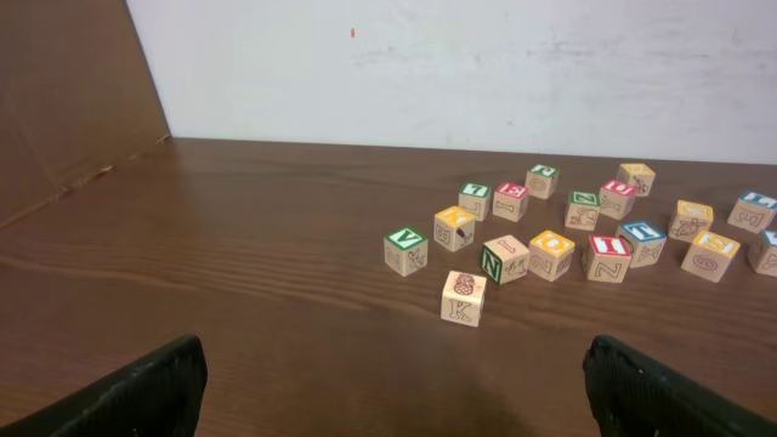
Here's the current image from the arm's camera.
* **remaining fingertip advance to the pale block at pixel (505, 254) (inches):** 9
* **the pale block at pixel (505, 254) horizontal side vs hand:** right
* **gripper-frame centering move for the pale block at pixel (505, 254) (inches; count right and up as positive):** (4, -4)
